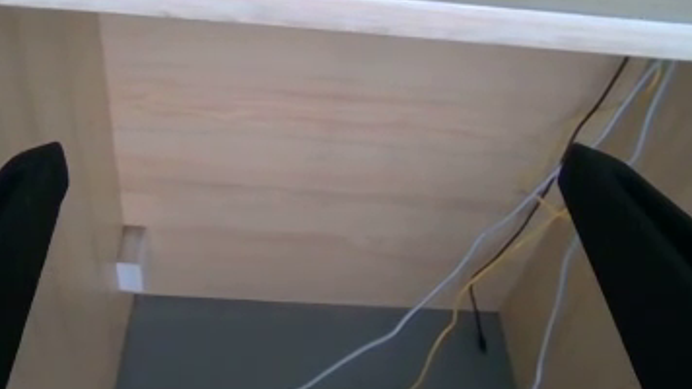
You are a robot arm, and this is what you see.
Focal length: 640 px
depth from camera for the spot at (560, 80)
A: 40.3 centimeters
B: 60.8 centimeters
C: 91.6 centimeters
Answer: C
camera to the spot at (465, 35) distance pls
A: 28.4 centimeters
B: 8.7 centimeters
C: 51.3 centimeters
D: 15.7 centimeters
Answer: A
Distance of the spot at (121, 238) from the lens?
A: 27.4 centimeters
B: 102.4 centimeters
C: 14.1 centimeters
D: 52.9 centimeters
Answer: B
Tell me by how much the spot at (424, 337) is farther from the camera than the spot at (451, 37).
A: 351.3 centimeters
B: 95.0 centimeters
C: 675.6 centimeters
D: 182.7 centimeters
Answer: B
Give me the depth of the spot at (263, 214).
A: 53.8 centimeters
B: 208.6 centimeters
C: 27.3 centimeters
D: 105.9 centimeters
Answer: D
